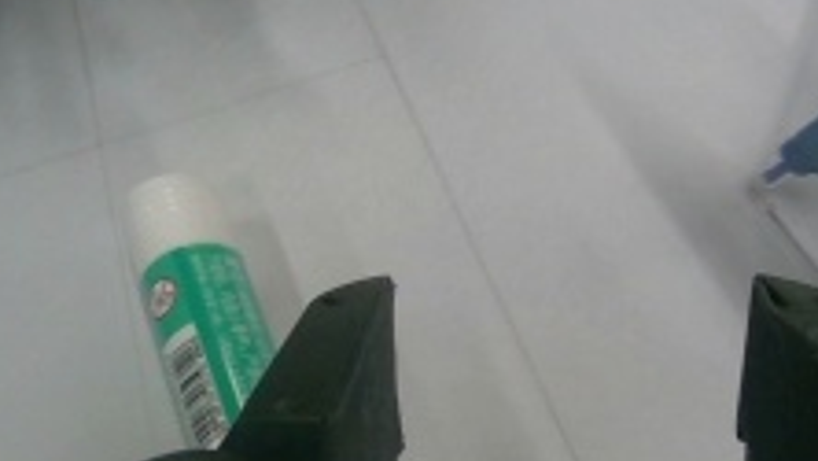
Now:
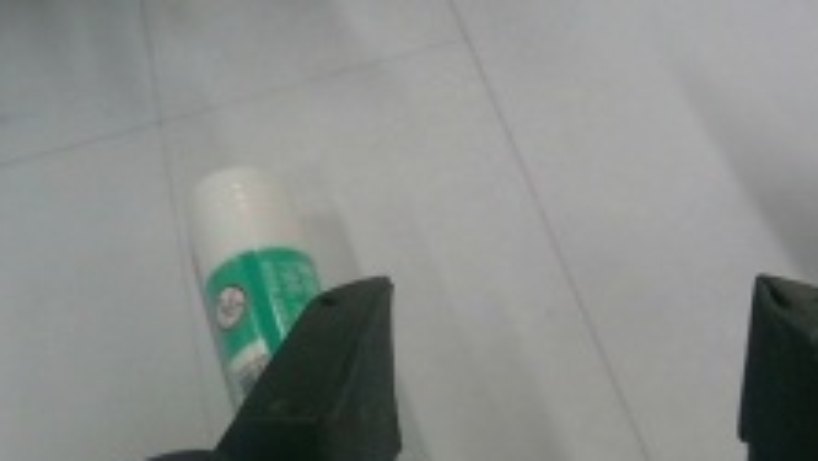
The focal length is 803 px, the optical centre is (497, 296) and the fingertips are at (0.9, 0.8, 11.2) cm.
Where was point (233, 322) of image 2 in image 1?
[165, 311]
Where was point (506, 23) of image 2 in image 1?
[421, 40]
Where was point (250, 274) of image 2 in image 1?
[180, 267]
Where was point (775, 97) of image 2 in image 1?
[667, 92]
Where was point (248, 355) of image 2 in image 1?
[179, 339]
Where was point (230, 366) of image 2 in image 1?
[163, 353]
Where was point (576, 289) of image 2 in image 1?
[488, 272]
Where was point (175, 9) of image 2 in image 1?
[112, 43]
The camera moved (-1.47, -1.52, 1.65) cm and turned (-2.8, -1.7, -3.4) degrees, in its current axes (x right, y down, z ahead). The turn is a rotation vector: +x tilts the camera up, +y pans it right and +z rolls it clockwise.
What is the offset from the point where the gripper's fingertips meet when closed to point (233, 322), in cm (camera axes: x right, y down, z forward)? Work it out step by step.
Match in image 1: (165, 311)
Lens distortion: small
Without the rotation = (165, 311) rotated by (2.8, 1.7, 3.4) degrees = (193, 253)
Shift in y = 253 - 322 = -69 px
Pixels from centre = 253 - 296 = -43 px
Depth = (focal length * move down - pixels from centre * move ahead) / shift = (803 * (-1.52) - (-43) * 1.65) / (-69) = (-1220.56 - (-70.95)) / (-69) = -1149.61 / (-69) = 16.7 cm
Right of the camera = (x - centre x) * depth / focal length = (233 - 497) * 16.7 / 803 = -5.5 cm
Down from the camera = (y - centre y) * depth / focal length = (322 - 296) * 16.7 / 803 = 0.5 cm
From the fingertips = (right, down, depth) - fingertips = (-5.5, 0.5, 16.7) - (0.9, 0.8, 11.2) = (-6.4, -0.3, 5.5) cm
Between the fingers? no
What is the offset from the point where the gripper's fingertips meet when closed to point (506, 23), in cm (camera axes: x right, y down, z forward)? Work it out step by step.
Match in image 1: (421, 40)
Lens distortion: small
Without the rotation = (421, 40) rotated by (2.8, 1.7, 3.4) degrees = (461, -7)
Shift in x = 461 - 506 = -45 px
Pixels from centre = 461 - 497 = -36 px
Depth = (focal length * move right - pixels from centre * move ahead) / shift = (803 * (-1.47) - (-36) * 1.65) / (-45) = (-1180.41 - (-59.4)) / (-45) = -1121.01 / (-45) = 24.9 cm
Right of the camera = (x - centre x) * depth / focal length = (506 - 497) * 24.9 / 803 = 0.3 cm
Down from the camera = (y - centre y) * depth / focal length = (23 - 296) * 24.9 / 803 = -8.5 cm
From the fingertips = (right, down, depth) - fingertips = (0.3, -8.5, 24.9) - (0.9, 0.8, 11.2) = (-0.6, -9.3, 13.7) cm
Between the fingers? no
